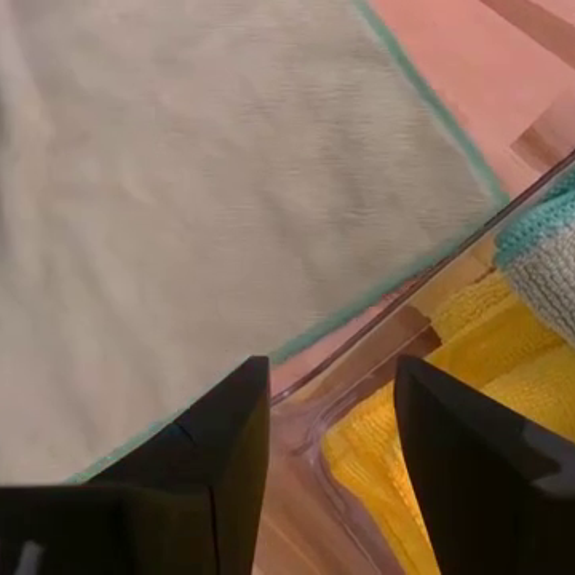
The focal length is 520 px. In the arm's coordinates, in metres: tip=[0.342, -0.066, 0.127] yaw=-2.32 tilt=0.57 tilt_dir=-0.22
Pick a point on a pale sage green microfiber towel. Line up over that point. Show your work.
Pale sage green microfiber towel: at (168, 224)
Spot straight below the gripper: (401, 367)
Gap right in the picture ≈ -0.118 m
Gap up in the picture ≈ 0.074 m
Picture right, in the arm's axes = (cos(yaw), sin(yaw)) = (cos(-2.32), sin(-2.32)) = (-0.681, -0.732)
Picture up, in the arm's axes = (-sin(yaw), cos(yaw)) = (0.732, -0.681)
Move = gap right × picture right + gap up × picture up = -0.118 × (-0.681, -0.732) + 0.074 × (0.732, -0.681) = (0.135, 0.036) m
Goal = tip + move = (0.342, -0.066) + (0.135, 0.036) = (0.477, -0.030) m
Length of the move = √(0.135² + 0.036²) = 0.140 m
Lined up to begin with (within 0.02 m)? 0.140 ≥ 0.02, so no
